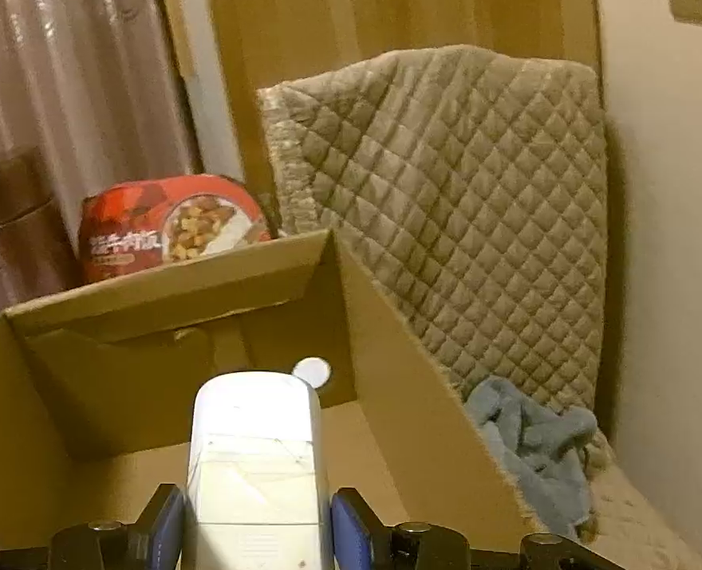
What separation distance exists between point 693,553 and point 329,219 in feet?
1.953

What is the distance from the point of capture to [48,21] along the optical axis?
3.778 feet

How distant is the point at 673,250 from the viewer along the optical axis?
27.59 inches

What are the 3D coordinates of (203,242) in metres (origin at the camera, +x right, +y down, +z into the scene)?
(-0.133, -0.040, 0.532)

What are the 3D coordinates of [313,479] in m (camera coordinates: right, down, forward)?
(-0.009, 0.047, 0.138)

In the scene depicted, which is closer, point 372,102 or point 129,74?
point 372,102

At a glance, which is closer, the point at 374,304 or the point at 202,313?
the point at 374,304

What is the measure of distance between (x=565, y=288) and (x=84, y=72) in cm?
113.8

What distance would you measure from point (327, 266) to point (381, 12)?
400mm

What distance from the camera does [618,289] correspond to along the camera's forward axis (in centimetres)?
83.4

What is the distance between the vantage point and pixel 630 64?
26.99 inches

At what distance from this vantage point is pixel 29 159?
19.01 inches

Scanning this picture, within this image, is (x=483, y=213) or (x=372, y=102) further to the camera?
(x=483, y=213)

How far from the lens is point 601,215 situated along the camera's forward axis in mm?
717

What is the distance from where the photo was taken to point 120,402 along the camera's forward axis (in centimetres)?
36.0

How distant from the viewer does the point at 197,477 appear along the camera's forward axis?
0.439ft

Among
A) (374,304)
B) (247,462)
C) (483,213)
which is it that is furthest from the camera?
(483,213)

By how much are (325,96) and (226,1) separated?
14.7 cm

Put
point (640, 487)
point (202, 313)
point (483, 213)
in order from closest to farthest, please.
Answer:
point (202, 313) < point (483, 213) < point (640, 487)

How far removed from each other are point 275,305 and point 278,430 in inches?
8.46

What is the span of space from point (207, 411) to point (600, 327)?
721 mm

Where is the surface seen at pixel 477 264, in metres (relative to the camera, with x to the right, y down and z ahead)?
(0.150, -0.026, 0.696)

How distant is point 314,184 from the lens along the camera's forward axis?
61.2cm
